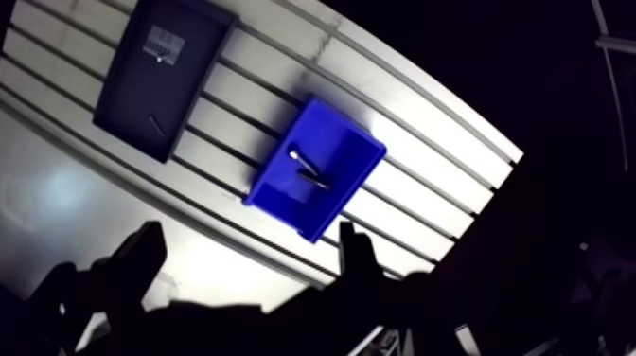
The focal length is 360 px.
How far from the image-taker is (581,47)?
4.106 feet

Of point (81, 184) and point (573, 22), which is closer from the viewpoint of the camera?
point (81, 184)

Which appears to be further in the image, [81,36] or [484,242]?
[484,242]

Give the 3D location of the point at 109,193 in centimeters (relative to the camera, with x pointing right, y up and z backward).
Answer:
(-30.9, -0.9, -48.5)

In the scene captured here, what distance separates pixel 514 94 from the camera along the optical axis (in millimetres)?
1346

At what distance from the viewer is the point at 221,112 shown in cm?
45.2

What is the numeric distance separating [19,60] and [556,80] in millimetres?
1831

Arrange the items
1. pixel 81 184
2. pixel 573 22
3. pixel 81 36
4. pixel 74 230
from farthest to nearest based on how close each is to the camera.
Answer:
pixel 573 22 → pixel 74 230 → pixel 81 184 → pixel 81 36

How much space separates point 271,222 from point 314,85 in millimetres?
202

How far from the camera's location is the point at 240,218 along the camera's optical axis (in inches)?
20.23

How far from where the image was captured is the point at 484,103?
1.355 meters

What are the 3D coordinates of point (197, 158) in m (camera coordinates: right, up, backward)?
(-0.159, 0.040, -0.477)

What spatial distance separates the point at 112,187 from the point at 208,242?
170 mm

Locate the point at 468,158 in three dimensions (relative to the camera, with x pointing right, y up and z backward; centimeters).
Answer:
(21.9, 4.1, -48.1)

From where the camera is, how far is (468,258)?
60.40 inches

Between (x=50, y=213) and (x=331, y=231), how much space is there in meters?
0.476

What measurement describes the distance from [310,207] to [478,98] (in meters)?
1.151

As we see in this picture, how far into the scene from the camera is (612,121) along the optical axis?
55.06 inches

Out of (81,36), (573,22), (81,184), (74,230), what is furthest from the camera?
(573,22)

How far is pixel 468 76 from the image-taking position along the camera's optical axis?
1306 millimetres

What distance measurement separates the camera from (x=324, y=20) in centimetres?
40.5

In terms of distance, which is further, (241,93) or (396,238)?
(396,238)

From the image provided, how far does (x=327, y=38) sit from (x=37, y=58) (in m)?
0.435
